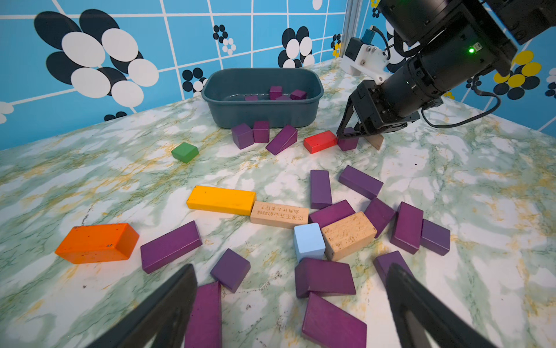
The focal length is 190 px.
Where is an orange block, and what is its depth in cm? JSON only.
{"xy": [99, 243], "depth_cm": 20.9}
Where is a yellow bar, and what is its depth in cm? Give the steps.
Pixel: (217, 199)
Edges: (189, 196), (253, 204)
Apparent size = sqrt((253 - 189)^2 + (204 - 196)^2) = 64 px
Real size: about 9.1 cm
Depth = focal length * real size / apparent size = 190 * 9.1 / 64 = 27.0 cm
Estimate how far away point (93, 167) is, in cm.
32.6
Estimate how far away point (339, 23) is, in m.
0.72
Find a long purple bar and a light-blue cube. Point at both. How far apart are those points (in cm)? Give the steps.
Long purple bar: pixel (180, 241), depth: about 22.8 cm
Light-blue cube: pixel (309, 245), depth: about 21.2 cm
Gap across the image: about 15.0 cm
Depth gap = 22.8 - 21.2 = 1.6 cm
Straight-line distance = sqrt(gap across the image^2 + depth gap^2) = sqrt(15.0^2 + 1.6^2) = 15.1 cm
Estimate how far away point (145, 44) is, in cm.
41.1
